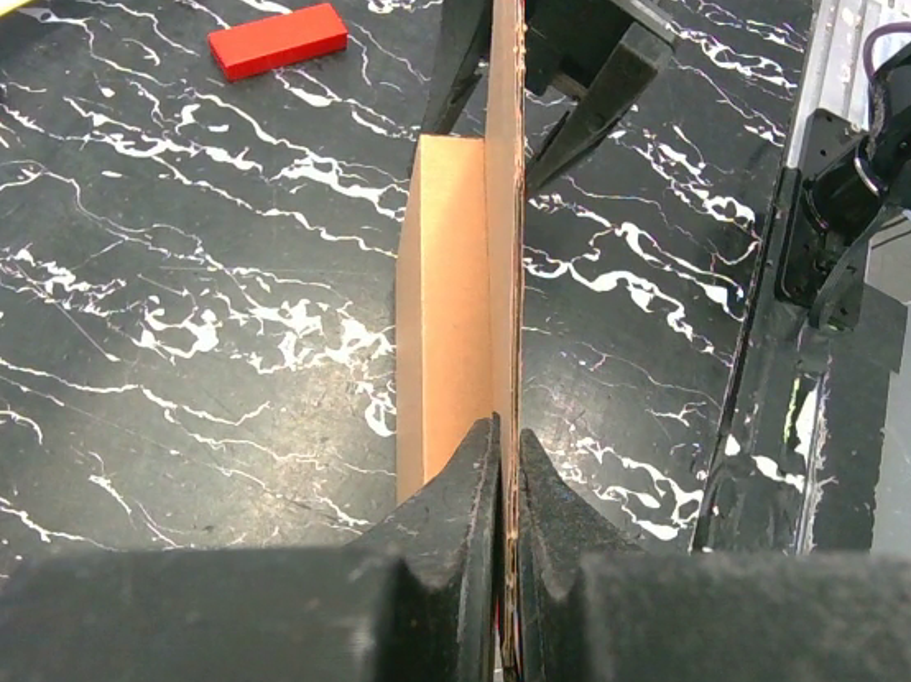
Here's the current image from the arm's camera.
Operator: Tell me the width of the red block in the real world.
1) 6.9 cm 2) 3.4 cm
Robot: 2
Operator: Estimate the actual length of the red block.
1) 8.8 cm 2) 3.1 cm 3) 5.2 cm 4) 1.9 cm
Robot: 1
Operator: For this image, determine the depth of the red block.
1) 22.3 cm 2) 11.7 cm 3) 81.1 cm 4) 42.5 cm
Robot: 4
